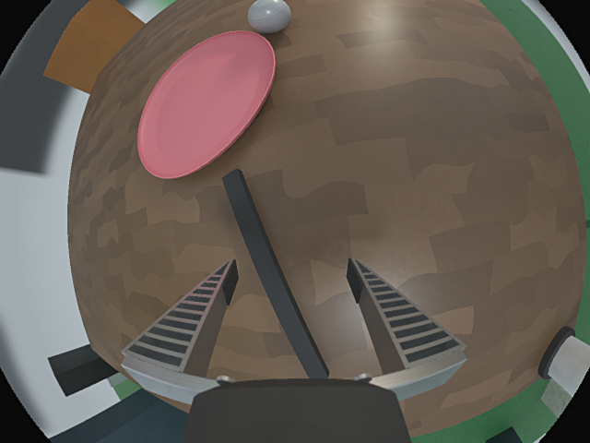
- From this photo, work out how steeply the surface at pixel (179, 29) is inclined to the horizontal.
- 0 degrees
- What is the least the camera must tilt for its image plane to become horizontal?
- 15 degrees
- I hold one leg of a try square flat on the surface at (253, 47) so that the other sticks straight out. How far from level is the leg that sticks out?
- 69 degrees
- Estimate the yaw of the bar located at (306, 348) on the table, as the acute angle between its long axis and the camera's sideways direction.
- 66 degrees
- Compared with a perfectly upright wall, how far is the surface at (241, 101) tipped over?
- 90 degrees
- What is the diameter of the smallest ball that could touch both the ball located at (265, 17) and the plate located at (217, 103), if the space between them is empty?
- 5 millimetres
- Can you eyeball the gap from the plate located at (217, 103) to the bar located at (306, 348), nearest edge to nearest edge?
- 21 millimetres
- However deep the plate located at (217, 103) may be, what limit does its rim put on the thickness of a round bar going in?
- 229 millimetres
